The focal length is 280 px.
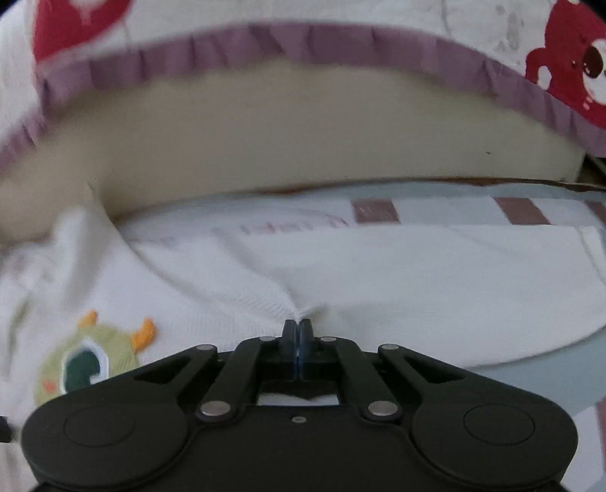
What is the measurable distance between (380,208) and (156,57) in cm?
28.1

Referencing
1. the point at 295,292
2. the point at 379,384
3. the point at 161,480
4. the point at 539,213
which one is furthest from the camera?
the point at 539,213

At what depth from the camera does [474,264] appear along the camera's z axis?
0.21 meters

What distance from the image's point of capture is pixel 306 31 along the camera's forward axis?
0.670 ft

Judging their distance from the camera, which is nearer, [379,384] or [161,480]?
[161,480]

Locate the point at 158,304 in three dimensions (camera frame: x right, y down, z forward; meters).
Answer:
(-0.111, 0.044, 0.195)

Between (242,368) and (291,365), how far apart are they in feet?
0.07

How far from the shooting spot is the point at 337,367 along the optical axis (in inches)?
3.40

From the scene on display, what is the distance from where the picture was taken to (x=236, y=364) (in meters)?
0.08

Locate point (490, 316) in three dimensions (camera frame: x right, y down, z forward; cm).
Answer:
(14.0, 5.1, 17.3)

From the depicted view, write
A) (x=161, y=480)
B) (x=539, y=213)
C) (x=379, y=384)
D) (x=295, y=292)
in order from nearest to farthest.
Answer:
1. (x=161, y=480)
2. (x=379, y=384)
3. (x=295, y=292)
4. (x=539, y=213)

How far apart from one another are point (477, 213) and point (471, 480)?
290 millimetres

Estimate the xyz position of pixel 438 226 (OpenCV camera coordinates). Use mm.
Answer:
(131, -20, 252)

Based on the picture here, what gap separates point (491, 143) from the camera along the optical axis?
10.77 inches

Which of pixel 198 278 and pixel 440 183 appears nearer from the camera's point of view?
pixel 198 278

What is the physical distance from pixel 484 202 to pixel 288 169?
0.750 ft

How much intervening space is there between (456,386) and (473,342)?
13.1cm

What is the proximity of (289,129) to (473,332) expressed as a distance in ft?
0.82

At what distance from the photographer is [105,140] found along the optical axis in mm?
267

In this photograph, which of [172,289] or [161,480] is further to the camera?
[172,289]

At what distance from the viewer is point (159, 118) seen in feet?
0.85

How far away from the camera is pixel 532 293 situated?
0.18 meters

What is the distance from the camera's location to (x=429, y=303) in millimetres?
191
